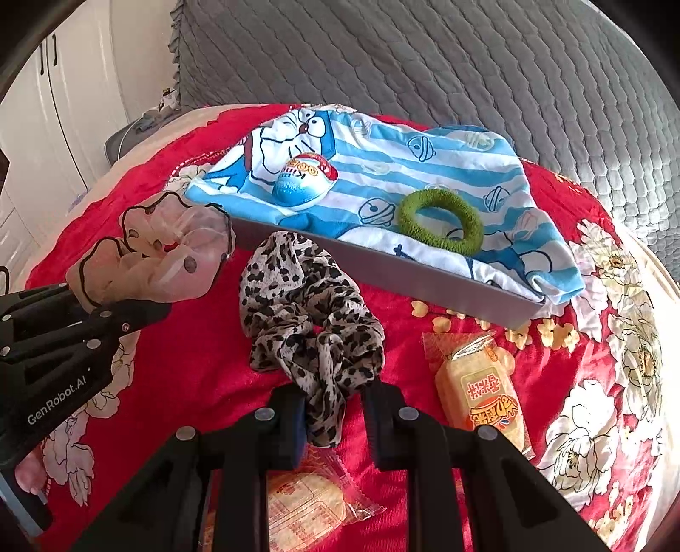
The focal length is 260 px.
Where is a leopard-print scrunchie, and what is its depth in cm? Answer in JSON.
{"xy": [293, 288], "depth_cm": 13.2}
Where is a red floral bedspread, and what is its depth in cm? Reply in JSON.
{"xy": [171, 393], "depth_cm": 14.0}
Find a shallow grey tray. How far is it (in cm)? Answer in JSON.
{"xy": [398, 274], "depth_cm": 17.1}
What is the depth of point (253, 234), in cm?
18.9
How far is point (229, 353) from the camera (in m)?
0.158
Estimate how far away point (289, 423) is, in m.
0.074
